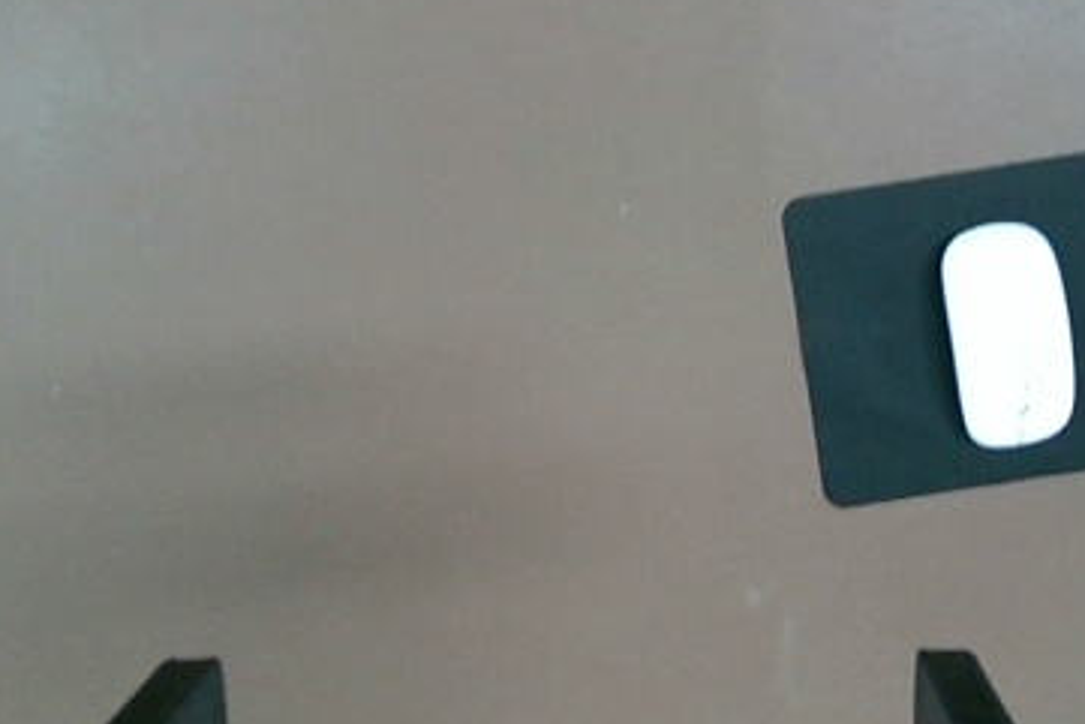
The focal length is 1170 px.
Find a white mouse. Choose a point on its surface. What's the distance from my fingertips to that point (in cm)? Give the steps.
Where the fingertips would meet: pixel (576, 675), depth ≈ 16.4 cm
White mouse: pixel (1011, 334), depth ≈ 59.1 cm
Ahead = object depth - fingertip depth = 59.1 - 16.4 = 42.7 cm
Right of the fingertips ≈ 19.4 cm
Down from the fingertips ≈ -1.2 cm
Total distance = sqrt(ahead^2 + right^2 + down^2) = sqrt(42.7^2 + 19.4^2 + (-1.2)^2) = 46.9 cm
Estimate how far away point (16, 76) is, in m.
0.59
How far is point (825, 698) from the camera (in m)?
0.62
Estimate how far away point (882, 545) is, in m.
0.61
